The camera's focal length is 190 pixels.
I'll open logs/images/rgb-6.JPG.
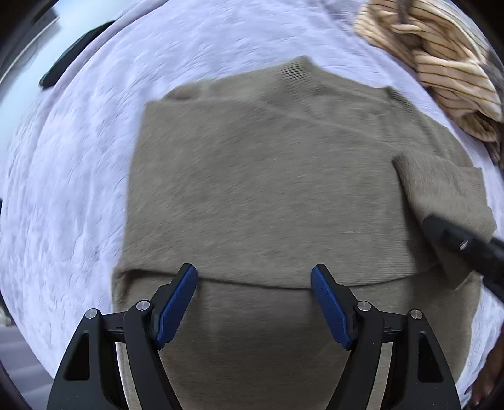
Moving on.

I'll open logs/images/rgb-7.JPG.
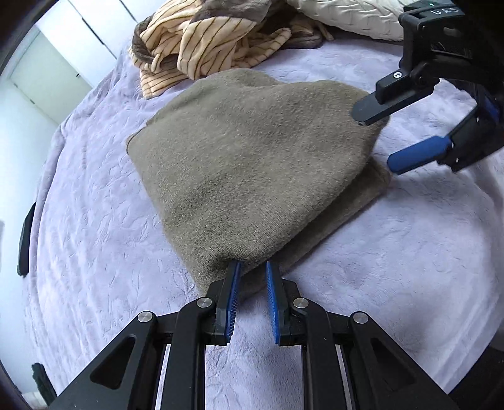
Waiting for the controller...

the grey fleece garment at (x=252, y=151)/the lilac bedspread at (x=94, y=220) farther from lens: the lilac bedspread
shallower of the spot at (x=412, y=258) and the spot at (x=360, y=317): the spot at (x=360, y=317)
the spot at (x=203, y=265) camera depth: 0.124 meters
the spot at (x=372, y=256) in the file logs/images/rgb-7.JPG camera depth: 0.114 meters
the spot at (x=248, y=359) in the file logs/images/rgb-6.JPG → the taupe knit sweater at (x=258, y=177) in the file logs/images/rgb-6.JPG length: 0.154 meters
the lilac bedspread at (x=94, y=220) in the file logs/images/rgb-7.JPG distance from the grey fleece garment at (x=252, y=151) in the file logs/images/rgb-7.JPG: 0.252 meters
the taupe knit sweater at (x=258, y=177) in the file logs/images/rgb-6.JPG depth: 0.158 meters
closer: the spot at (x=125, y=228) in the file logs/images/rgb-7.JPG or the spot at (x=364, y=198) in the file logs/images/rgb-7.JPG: the spot at (x=364, y=198) in the file logs/images/rgb-7.JPG
